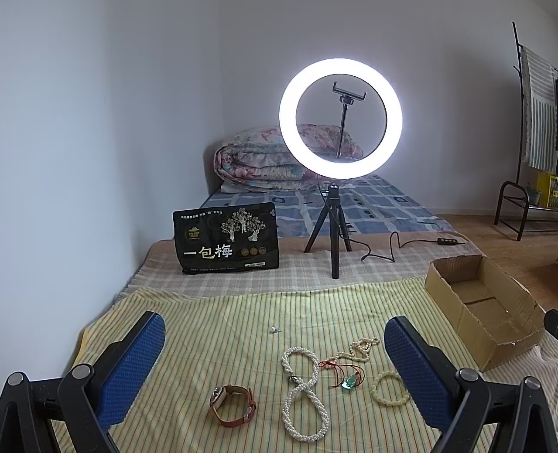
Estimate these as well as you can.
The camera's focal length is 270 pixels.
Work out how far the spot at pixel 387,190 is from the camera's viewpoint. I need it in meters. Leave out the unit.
1.345
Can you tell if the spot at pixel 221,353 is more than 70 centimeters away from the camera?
No.
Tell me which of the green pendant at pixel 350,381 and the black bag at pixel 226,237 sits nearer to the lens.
green pendant
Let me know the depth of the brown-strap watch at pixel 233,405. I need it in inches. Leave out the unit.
11.3
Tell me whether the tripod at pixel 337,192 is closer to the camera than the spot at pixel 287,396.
No.
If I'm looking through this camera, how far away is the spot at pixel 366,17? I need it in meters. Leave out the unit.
1.350
